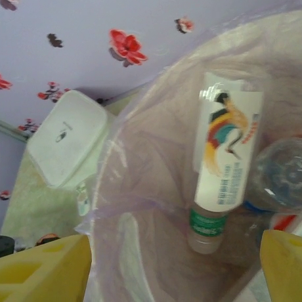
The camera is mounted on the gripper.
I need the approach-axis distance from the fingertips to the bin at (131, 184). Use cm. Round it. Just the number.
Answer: 13
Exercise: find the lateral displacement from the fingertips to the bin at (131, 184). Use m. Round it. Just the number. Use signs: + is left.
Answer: 0.04
